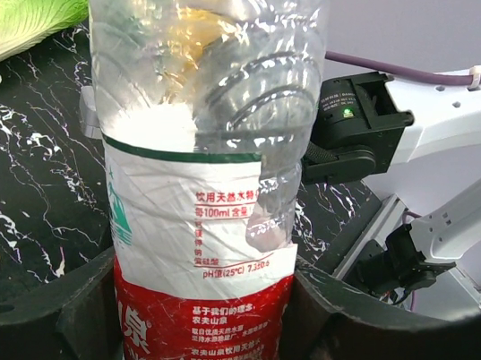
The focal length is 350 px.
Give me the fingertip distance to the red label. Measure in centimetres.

6.4

